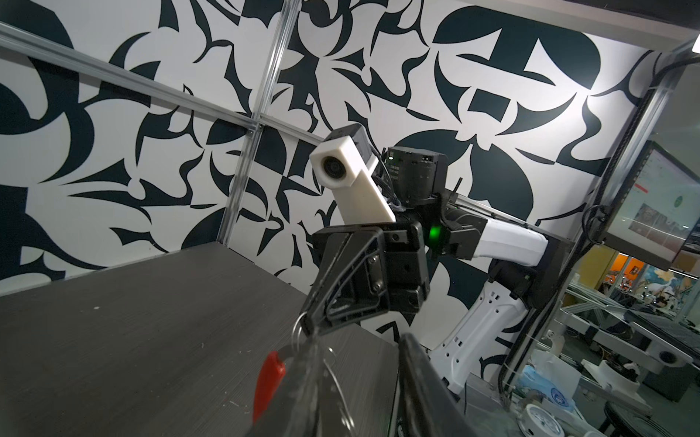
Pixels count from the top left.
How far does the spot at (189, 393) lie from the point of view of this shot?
16.9 in.

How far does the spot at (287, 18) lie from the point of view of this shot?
31.4 in.

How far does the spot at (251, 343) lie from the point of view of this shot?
22.2 in.

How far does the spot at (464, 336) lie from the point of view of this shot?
17.8 in.

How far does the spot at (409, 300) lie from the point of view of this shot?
7.9 in.

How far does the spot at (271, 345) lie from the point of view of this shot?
22.7 in.

